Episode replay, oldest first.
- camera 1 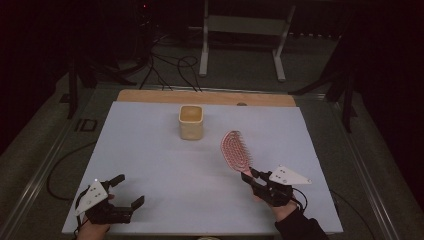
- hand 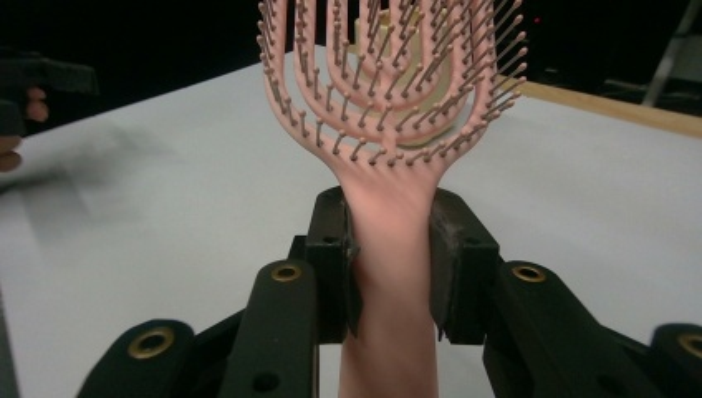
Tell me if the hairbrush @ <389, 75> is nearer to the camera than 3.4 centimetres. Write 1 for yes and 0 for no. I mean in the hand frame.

0

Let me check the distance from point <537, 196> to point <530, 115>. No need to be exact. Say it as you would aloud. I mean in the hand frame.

Fifteen centimetres

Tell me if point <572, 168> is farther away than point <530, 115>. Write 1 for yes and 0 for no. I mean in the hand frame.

0

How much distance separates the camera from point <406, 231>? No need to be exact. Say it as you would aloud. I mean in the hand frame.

Eight centimetres

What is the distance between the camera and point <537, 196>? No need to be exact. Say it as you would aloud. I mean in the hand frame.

Twenty-eight centimetres

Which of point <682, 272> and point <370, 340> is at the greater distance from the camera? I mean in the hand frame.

Point <682, 272>

